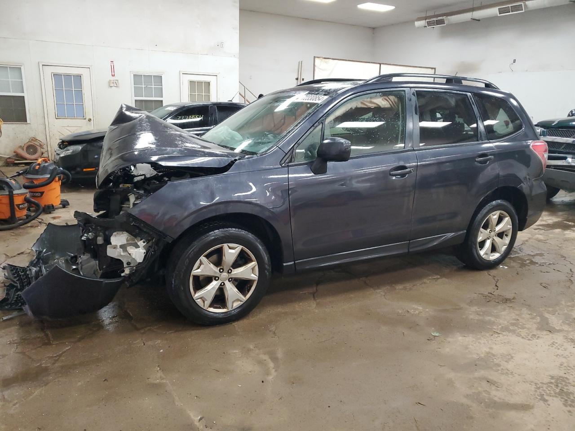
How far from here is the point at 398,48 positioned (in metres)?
17.6

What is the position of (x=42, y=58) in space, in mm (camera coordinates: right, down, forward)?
(-5773, -3703, 9945)

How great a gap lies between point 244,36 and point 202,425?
50.3ft

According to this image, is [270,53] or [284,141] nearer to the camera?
[284,141]

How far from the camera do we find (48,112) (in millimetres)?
10312

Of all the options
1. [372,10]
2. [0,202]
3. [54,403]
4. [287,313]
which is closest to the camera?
[54,403]

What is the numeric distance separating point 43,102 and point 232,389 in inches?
406

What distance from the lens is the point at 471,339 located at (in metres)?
2.96

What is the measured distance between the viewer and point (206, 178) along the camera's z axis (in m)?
2.82

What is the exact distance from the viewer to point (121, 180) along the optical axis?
10.0 ft

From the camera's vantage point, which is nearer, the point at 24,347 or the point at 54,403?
the point at 54,403

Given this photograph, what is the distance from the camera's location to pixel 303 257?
3.18m

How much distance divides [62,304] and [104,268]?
0.33 metres

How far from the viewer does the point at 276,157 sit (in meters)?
3.00

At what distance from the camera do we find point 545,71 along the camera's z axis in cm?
1247

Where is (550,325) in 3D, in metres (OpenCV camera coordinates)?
(1.99, 0.83, 3.20)

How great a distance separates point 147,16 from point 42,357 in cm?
1023

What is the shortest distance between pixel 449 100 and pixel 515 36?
11970 millimetres

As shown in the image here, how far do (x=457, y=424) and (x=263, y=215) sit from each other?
1.68 m

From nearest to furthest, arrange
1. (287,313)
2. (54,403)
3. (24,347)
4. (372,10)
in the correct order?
(54,403), (24,347), (287,313), (372,10)

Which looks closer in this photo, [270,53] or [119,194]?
[119,194]

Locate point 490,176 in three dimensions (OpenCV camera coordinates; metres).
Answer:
(1.82, -0.35, 3.79)

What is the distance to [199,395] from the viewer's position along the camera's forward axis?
232 centimetres
